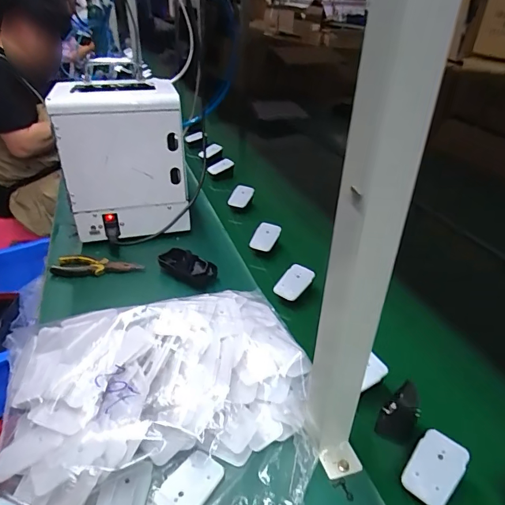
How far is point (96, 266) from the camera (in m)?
0.72
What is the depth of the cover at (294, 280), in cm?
68.1
